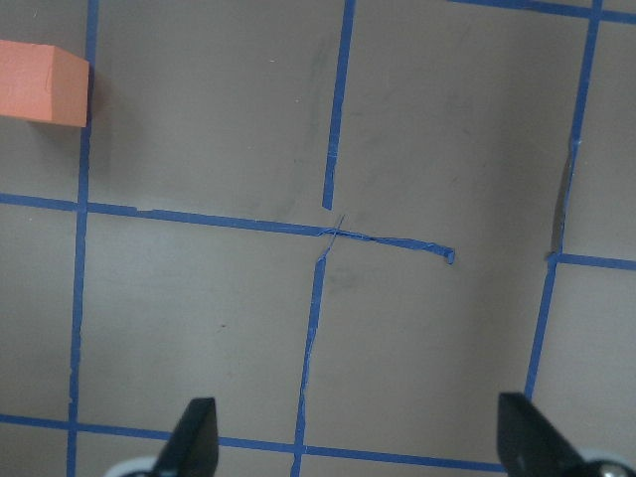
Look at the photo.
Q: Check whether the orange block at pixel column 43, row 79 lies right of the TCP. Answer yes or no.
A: No
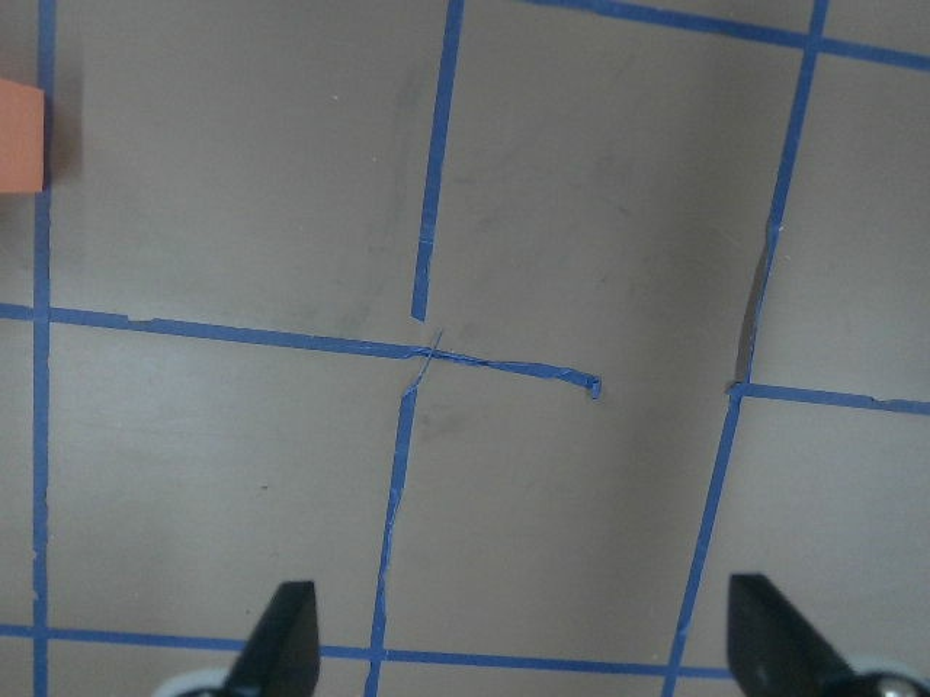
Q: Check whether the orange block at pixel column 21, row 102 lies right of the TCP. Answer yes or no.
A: No
